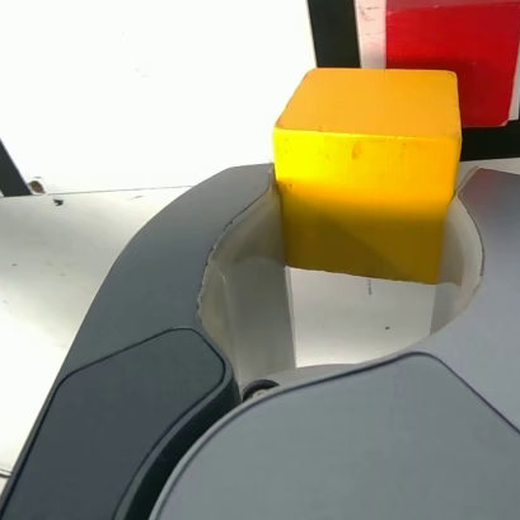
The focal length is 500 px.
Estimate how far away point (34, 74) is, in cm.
22.9
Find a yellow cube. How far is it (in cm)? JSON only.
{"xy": [366, 139], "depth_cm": 10.1}
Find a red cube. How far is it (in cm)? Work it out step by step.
Pixel: (449, 23)
Opposite edges: (387, 49), (518, 49)
Span in pixels = 518 - 387 = 131 px
Actual span: about 3.9 cm
Distance = focal length * actual span / span in pixels = 500 * 3.9 / 131 = 14.9 cm
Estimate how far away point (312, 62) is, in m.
0.20
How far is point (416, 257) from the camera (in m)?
0.11
